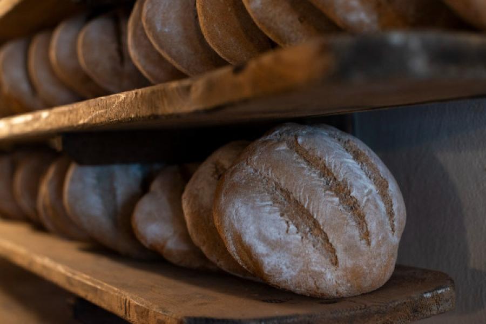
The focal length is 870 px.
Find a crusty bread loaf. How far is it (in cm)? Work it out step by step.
Location: (311, 213)
Edges: (223, 175), (397, 250)
Size in pixels = √((397 − 223)² + (250 − 175)²) = 189 px
Physical size ≈ 23.0 cm
Depth = focal length × physical size / size in pixels = 870 × 23.0 / 189 = 105.9 cm
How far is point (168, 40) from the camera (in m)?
1.21
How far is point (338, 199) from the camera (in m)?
1.05
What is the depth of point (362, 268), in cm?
104.5
